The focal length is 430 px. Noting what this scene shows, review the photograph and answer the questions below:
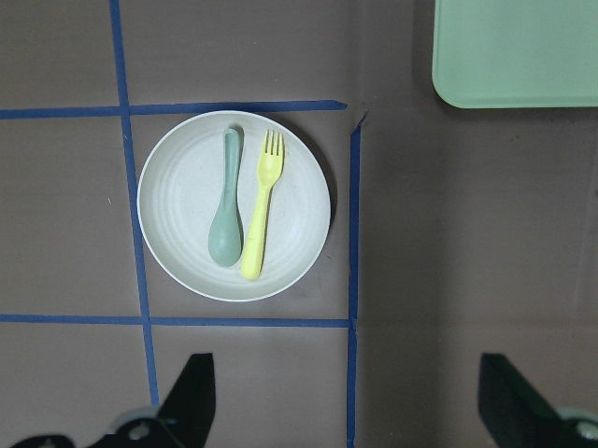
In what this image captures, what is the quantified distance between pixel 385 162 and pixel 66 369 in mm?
452

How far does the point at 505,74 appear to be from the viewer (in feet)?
1.371

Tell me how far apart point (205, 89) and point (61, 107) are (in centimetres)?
15.7

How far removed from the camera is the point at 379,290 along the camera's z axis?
479 mm

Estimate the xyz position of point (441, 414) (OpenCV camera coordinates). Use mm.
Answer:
(163, 221, 506)

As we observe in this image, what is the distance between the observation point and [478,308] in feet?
1.555

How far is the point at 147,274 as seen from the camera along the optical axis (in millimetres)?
496

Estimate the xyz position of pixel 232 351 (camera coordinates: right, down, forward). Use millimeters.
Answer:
(-81, 148, 509)

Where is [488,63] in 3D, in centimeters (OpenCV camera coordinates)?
(18.0, -15.6, 41.7)

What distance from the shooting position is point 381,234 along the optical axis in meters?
0.465

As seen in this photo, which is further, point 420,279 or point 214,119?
point 420,279

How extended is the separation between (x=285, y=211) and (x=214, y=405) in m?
0.325

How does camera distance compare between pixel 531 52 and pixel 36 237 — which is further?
pixel 36 237

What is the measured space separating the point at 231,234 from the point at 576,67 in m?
0.378

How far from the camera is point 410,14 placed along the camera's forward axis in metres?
0.415

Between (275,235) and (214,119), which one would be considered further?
(275,235)

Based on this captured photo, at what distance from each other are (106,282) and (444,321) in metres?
0.387

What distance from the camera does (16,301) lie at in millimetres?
513

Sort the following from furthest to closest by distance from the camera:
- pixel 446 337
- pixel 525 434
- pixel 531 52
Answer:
pixel 446 337
pixel 531 52
pixel 525 434

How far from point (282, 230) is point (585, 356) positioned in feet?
1.187

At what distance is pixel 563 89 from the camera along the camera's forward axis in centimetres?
41.7

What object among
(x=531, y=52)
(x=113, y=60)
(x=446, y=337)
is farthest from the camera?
(x=446, y=337)

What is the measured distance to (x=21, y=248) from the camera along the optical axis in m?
0.498
